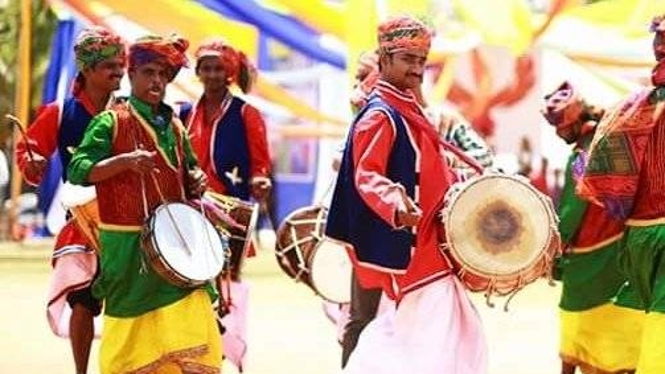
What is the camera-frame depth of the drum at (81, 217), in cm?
853.9
